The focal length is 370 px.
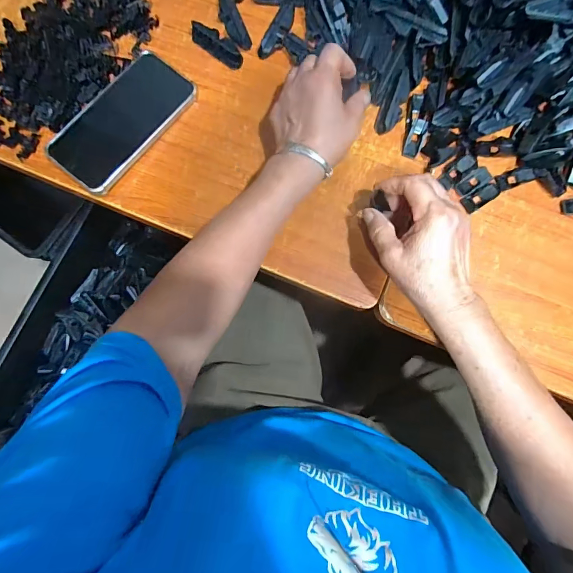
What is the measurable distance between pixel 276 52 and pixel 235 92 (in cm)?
6.8

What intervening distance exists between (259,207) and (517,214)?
0.284 m

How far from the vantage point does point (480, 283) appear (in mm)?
388

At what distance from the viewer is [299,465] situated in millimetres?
267

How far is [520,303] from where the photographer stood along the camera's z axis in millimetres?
383

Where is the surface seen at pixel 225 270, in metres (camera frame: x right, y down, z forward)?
(-0.051, -0.013, 0.311)

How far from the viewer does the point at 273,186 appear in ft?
1.087

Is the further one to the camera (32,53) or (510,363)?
(32,53)

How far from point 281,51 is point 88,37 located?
8.87 inches

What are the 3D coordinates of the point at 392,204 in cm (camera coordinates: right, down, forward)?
(10.7, -8.2, 37.1)

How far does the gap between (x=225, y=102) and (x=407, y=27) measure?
21.5 centimetres

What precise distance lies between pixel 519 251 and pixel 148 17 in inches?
20.07

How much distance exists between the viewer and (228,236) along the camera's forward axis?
31.9cm

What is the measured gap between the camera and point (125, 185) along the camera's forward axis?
0.413 meters

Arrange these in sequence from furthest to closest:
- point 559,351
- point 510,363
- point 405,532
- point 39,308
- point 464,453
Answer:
1. point 39,308
2. point 464,453
3. point 559,351
4. point 510,363
5. point 405,532

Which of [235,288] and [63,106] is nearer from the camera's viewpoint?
[235,288]

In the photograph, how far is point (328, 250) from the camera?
0.398 meters

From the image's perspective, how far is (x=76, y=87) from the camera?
414 mm

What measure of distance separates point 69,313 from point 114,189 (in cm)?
45.2

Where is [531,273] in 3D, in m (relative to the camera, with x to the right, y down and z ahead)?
(0.258, -0.013, 0.388)

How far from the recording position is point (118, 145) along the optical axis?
0.413 metres

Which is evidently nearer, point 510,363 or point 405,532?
point 405,532

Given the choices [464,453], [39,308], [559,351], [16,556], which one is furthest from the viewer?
[39,308]
